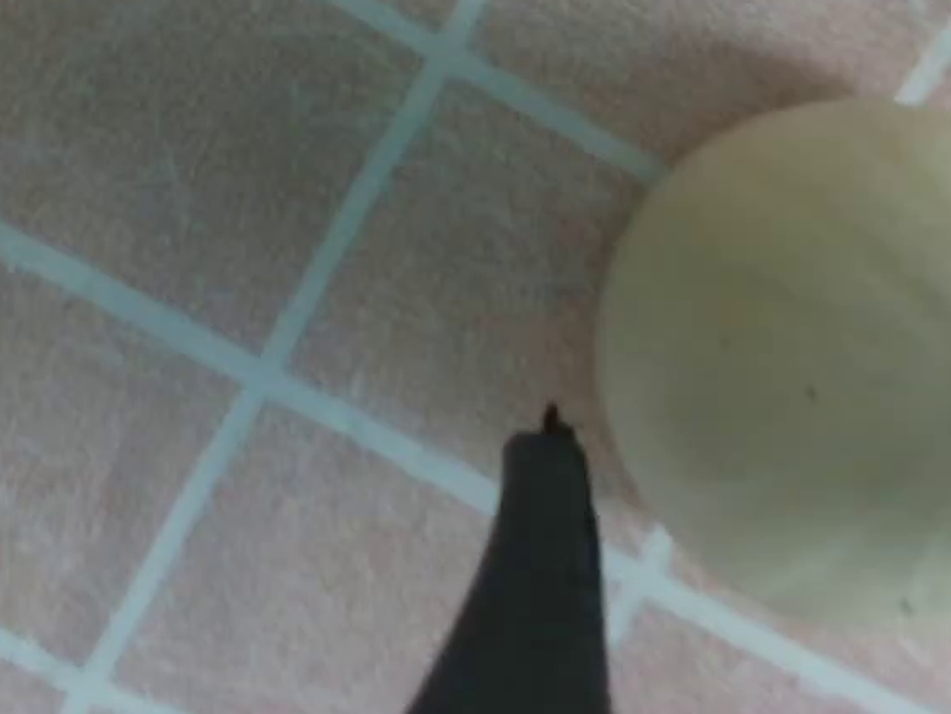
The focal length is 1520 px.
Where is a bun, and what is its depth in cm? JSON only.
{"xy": [862, 354], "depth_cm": 14.0}
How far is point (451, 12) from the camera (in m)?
0.164
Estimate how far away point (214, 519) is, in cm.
16.9
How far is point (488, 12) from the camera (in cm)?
16.4
